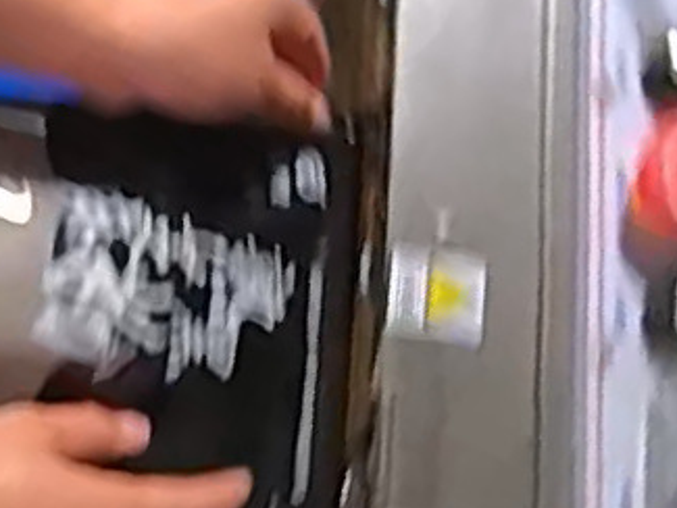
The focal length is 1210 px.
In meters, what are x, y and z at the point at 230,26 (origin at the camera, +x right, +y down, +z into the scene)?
(-0.041, -0.084, 0.450)

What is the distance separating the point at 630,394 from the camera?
0.421 m

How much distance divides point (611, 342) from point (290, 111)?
149 mm

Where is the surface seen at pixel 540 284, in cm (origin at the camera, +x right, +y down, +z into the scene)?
(6.7, 1.1, 43.4)

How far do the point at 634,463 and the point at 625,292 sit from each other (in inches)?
2.24

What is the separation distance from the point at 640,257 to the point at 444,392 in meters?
0.079

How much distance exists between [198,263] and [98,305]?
1.83 inches

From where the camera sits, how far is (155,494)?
416 millimetres

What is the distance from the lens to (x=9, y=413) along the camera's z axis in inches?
16.07

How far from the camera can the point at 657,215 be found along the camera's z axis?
432 mm

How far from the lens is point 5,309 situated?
1.441 ft

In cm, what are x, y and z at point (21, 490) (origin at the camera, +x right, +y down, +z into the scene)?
(-10.3, 7.8, 38.4)

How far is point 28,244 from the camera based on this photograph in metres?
0.450

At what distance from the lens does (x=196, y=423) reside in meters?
0.466

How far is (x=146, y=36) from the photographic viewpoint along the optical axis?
0.432 metres

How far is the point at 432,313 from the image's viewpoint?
0.427 metres

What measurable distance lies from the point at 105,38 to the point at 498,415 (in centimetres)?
18.8
